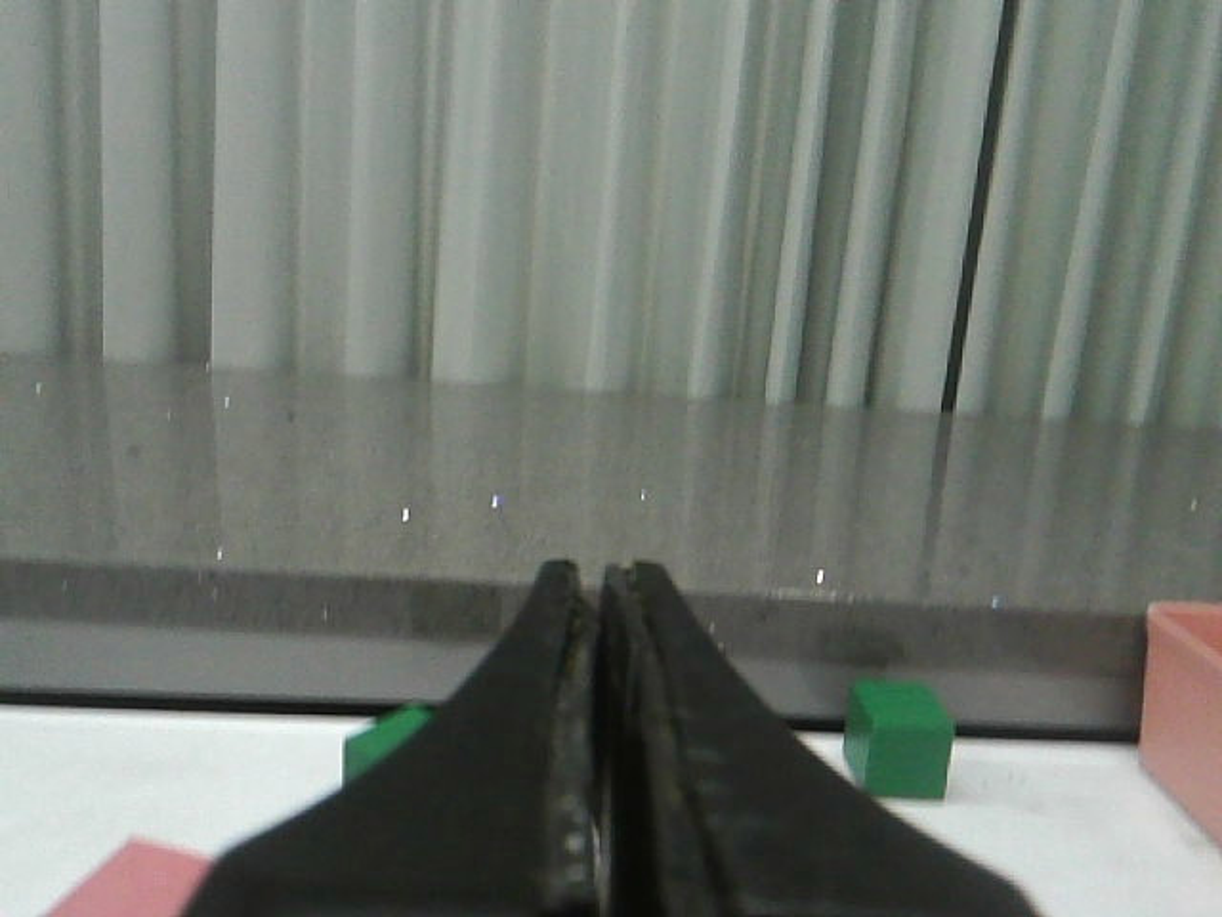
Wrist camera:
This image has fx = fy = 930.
> Which side of the green cube @ <898, 725> do I nudge, right or left, so it ends up farther from the middle of the image?
left
> Hooking the pink bin @ <1180, 707> and towing it leftward across the picture would take it which way, toward the centre or away from the centre?
toward the centre
